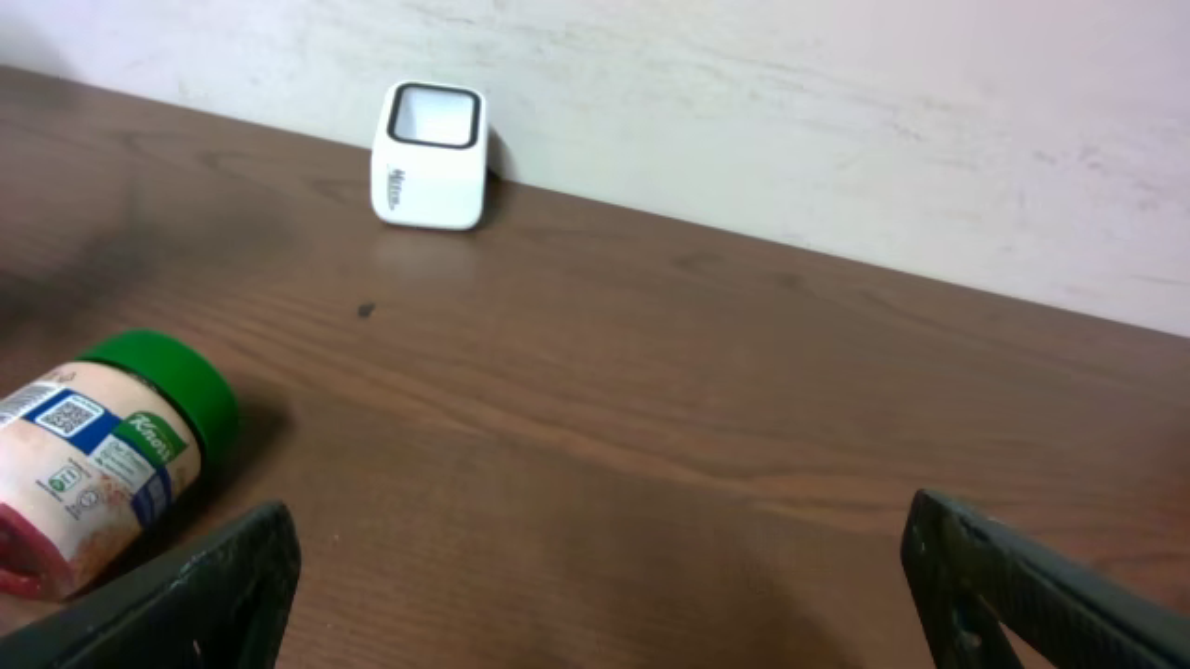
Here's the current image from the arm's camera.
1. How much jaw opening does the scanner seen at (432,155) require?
3.4 in
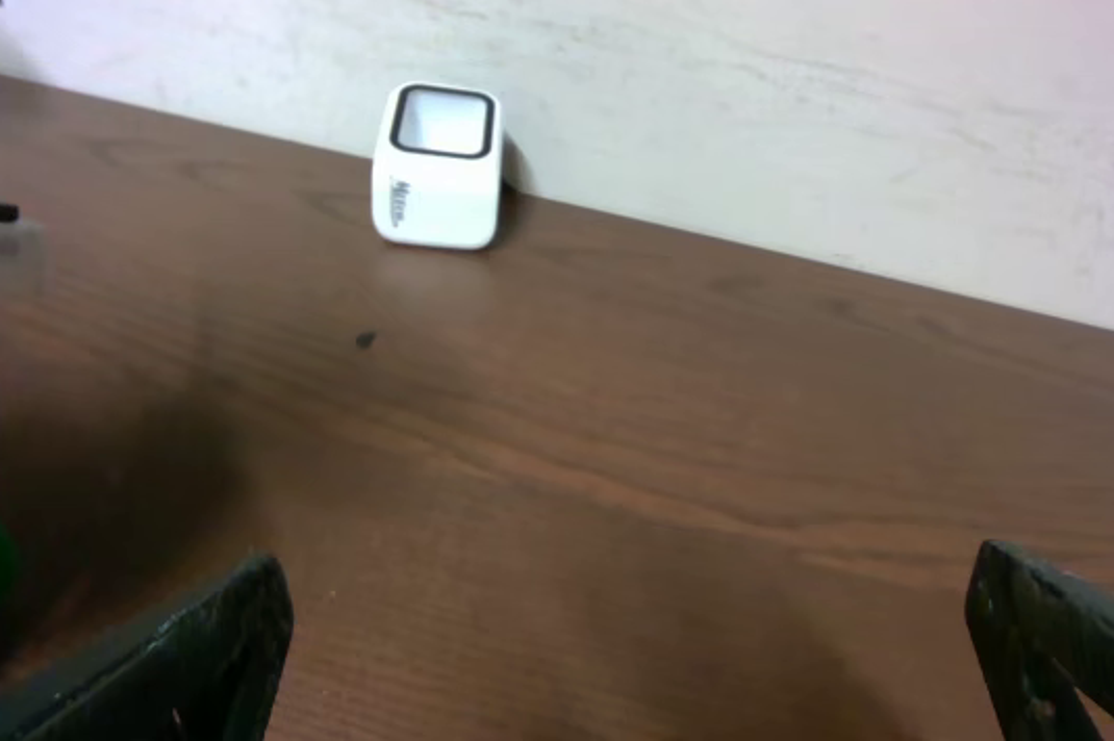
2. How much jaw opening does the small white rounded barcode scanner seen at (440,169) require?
3.5 in
